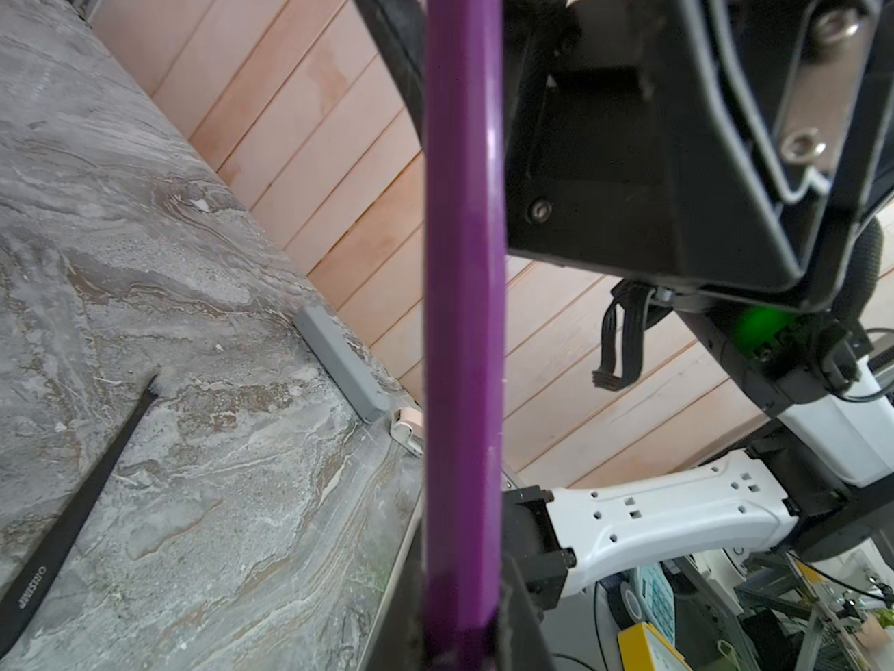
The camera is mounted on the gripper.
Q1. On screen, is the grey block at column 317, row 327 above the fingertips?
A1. yes

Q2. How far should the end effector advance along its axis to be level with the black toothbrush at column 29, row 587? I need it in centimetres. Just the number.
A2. 8.3

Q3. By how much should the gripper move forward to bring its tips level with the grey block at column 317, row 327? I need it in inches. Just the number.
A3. 15.1

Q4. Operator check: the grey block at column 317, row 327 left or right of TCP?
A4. left

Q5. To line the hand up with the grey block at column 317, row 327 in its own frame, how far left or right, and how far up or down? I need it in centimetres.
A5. 15.5 left; 15.2 down

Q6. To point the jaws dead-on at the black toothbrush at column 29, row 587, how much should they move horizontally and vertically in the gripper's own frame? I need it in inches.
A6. 8.3 left; 4.9 down

